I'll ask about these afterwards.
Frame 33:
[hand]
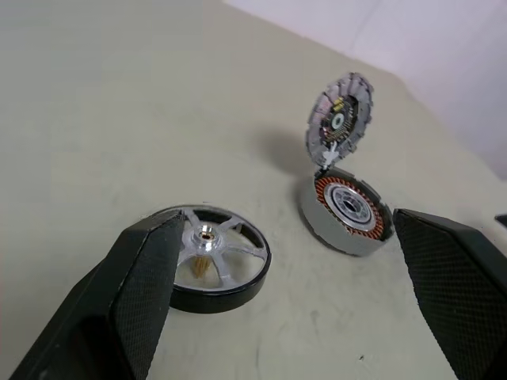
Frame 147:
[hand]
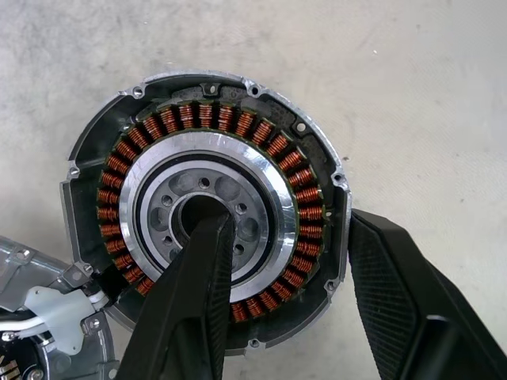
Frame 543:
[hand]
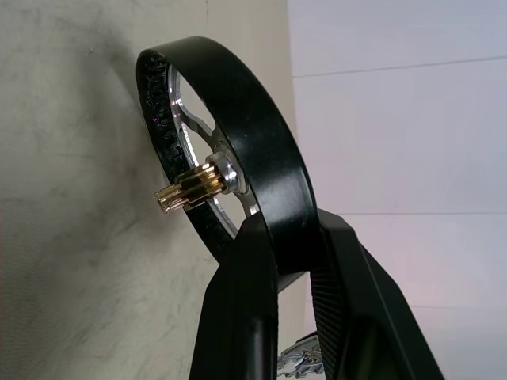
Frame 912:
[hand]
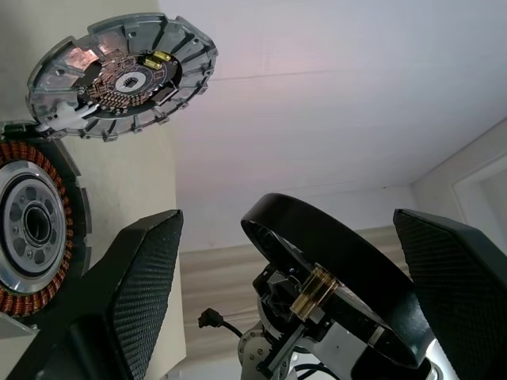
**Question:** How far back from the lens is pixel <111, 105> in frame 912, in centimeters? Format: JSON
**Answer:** {"estimate_cm": 15.4}

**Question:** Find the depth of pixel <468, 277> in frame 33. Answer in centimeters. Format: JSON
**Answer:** {"estimate_cm": 6.7}

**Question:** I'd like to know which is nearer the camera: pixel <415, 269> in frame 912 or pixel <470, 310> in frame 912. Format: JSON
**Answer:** {"estimate": "pixel <470, 310> in frame 912"}

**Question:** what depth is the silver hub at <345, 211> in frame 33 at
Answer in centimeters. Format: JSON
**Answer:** {"estimate_cm": 26.2}

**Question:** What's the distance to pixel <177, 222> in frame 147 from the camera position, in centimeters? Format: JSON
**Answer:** {"estimate_cm": 10.6}

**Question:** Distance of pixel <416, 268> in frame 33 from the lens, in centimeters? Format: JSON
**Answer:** {"estimate_cm": 9.0}

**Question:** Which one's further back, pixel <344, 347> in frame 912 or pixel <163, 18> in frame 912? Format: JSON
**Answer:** {"estimate": "pixel <344, 347> in frame 912"}

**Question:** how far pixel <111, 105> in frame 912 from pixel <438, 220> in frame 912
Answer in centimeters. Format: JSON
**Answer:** {"estimate_cm": 14.9}

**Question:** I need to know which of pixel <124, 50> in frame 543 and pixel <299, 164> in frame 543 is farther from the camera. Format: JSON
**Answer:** {"estimate": "pixel <124, 50> in frame 543"}

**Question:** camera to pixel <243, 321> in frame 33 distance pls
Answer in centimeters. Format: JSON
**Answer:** {"estimate_cm": 18.8}

